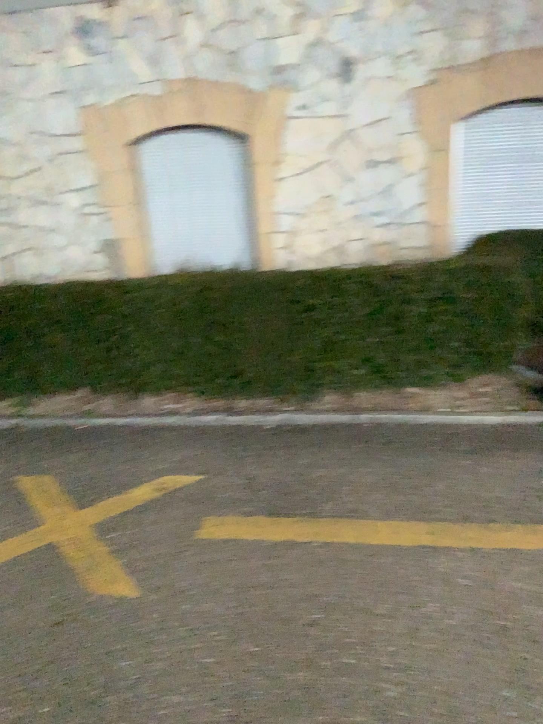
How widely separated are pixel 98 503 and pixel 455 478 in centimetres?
161

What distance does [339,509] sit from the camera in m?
2.51

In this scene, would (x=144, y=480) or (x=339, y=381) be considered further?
(x=339, y=381)

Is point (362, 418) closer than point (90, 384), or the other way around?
point (362, 418)

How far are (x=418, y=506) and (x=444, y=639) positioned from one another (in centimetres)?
69

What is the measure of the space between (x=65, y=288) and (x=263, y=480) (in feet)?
5.43

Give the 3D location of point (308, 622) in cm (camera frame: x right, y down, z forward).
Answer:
(12, 87, 195)

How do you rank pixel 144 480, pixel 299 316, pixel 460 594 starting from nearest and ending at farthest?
pixel 460 594, pixel 144 480, pixel 299 316

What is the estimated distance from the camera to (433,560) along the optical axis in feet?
7.13

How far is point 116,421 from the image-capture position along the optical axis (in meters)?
3.53

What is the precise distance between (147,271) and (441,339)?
1.81 meters

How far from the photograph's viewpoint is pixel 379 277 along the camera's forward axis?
313 centimetres

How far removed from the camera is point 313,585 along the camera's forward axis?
6.91 feet

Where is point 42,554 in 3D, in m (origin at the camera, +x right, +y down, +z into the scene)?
(-0.93, 0.82, 2.45)

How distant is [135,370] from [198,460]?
0.78m

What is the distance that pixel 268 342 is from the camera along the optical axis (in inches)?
131

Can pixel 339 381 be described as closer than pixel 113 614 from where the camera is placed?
No

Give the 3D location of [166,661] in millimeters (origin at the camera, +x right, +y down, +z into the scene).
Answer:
(-321, 955, 1860)

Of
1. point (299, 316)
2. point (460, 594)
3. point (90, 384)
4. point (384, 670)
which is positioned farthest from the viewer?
point (90, 384)

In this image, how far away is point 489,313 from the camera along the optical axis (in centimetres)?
305

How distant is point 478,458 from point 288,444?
0.92 meters

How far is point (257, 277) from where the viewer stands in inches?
128

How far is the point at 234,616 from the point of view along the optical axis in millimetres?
2006
